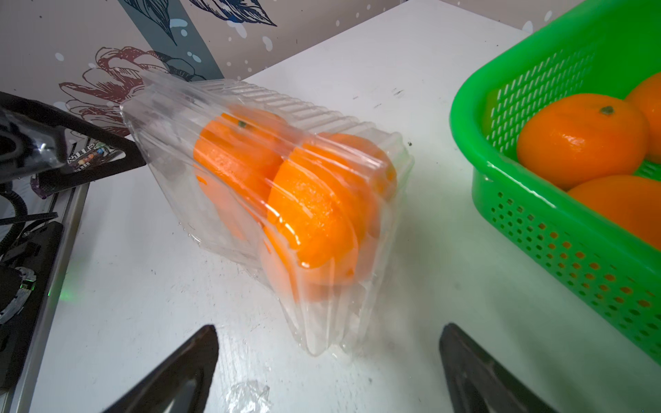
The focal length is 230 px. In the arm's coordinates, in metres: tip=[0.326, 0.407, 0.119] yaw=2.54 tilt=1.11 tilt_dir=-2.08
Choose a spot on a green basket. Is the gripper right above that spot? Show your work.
Green basket: pixel (465, 143)
Going straight down, the gripper lands at: (355, 359)
Gap right in the image ~ 0.085 m
Gap up in the image ~ 0.100 m
Image right, in the arm's axes = (cos(yaw), sin(yaw)) = (cos(2.54), sin(2.54)) = (-0.824, 0.566)
Image up, in the arm's axes = (-sin(yaw), cos(yaw)) = (-0.566, -0.824)
Move = gap right * image right + gap up * image up = 0.085 * (-0.824, 0.566) + 0.100 * (-0.566, -0.824) = (-0.127, -0.034) m
Target = tip + move = (0.326, 0.407) + (-0.127, -0.034) = (0.199, 0.373) m
Distance to move = sqrt((-0.127)**2 + (-0.034)**2) = 0.131 m
Lined up (within 0.02 m)? 0.131 >= 0.02, so no
